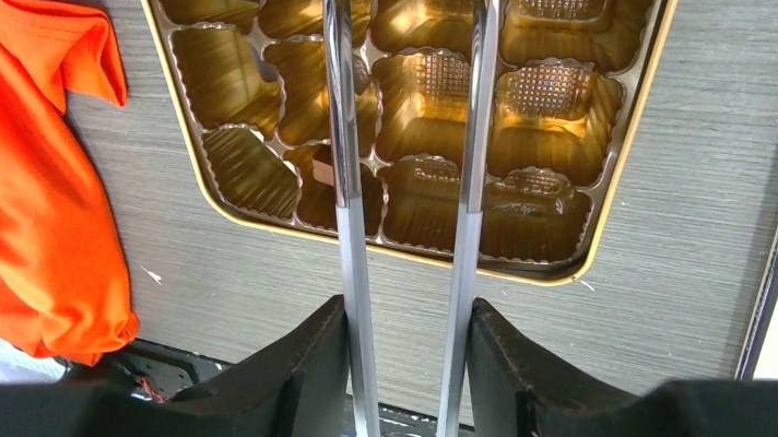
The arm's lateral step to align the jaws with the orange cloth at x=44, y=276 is 25.6 cm left.
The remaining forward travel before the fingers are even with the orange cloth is 11.3 cm.
